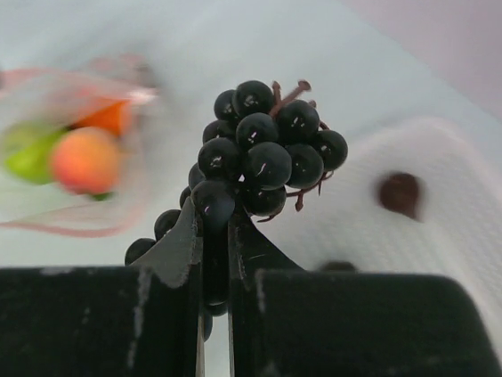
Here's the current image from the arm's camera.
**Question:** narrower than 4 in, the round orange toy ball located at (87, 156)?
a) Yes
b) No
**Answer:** a

